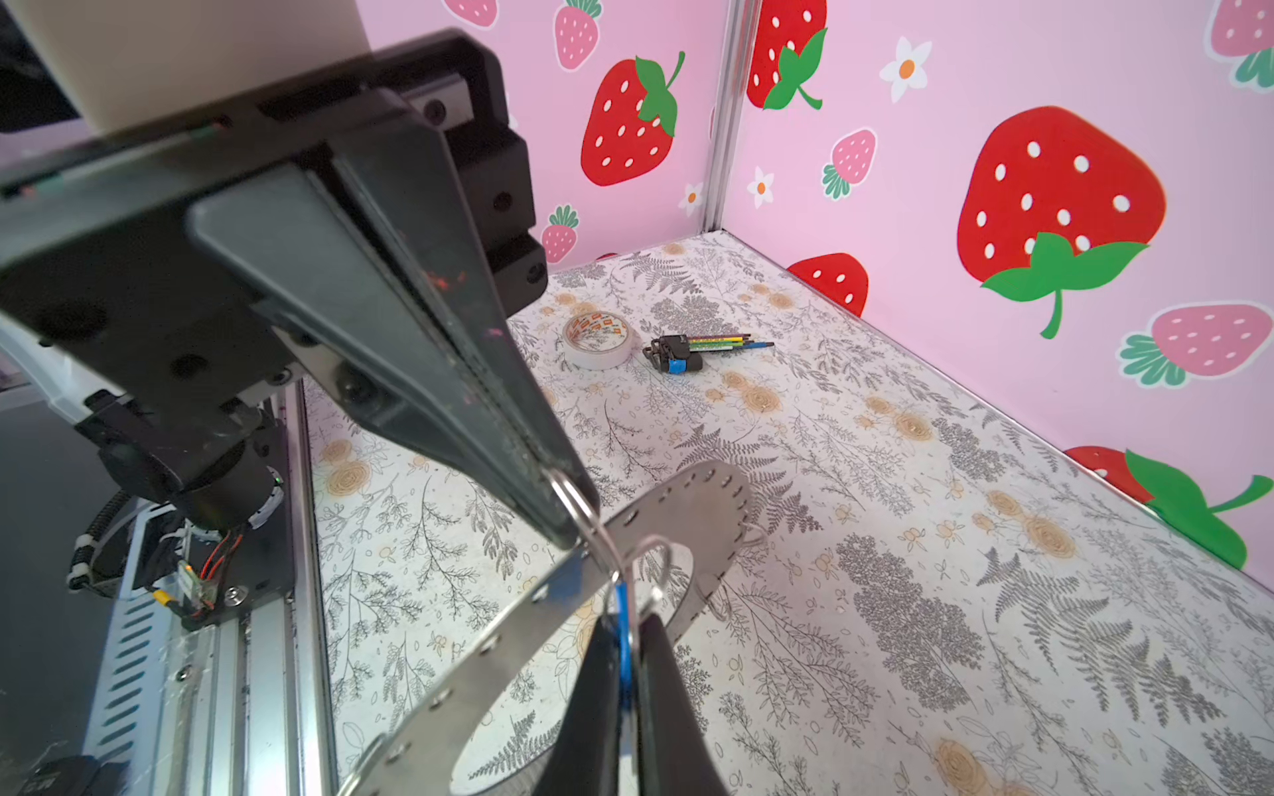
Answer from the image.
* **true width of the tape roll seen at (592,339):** 4in
